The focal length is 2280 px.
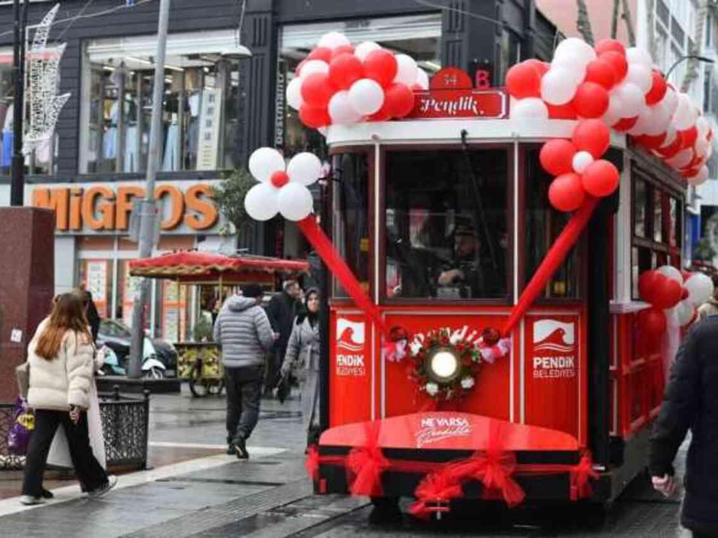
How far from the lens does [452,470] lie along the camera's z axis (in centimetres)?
1496

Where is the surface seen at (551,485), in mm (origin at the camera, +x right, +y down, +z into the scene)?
(1263, 1425, 14962)

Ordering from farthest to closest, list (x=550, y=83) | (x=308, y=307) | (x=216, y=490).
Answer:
(x=308, y=307), (x=216, y=490), (x=550, y=83)

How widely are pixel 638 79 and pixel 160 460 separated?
7.94m

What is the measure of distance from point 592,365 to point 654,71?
2259mm

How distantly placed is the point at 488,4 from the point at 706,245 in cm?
2877

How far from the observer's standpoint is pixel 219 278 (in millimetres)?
39555

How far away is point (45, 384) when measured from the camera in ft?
55.8

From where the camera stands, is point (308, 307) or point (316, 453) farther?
point (308, 307)

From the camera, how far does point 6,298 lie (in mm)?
20175

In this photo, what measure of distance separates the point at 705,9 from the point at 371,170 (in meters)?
16.1

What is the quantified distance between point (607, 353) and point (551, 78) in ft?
6.50

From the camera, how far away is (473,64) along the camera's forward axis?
19.6m

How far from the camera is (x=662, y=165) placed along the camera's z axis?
18.9m

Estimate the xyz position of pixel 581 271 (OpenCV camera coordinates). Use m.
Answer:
(1.53, 0.02, 15.62)

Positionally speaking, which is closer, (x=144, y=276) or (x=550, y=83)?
(x=550, y=83)

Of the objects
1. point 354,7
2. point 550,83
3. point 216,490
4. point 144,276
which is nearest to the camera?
point 550,83

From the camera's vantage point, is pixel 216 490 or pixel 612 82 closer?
pixel 612 82

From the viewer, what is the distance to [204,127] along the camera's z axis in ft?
173

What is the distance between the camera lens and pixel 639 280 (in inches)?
709

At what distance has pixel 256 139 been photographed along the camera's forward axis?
50.8 m

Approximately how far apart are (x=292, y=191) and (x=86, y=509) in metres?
3.01

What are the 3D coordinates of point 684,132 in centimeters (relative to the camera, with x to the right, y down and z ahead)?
(262, -110, 1836)
